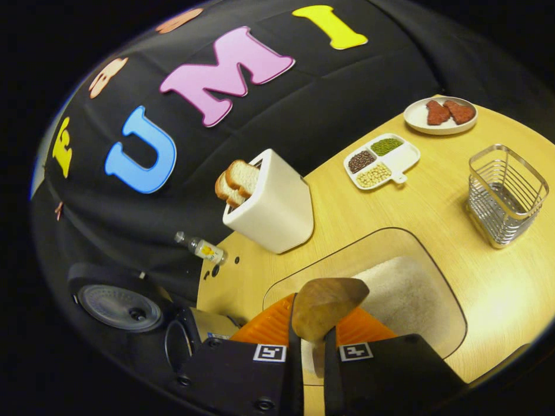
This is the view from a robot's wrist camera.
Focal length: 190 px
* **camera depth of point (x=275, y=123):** 53.8 cm
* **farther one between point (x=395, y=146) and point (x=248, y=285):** Point (x=248, y=285)
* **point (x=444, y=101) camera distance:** 27.3 cm
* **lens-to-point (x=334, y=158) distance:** 52.7 cm
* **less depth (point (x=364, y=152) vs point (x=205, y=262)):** Point (x=364, y=152)
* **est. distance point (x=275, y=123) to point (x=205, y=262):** 71.5 cm
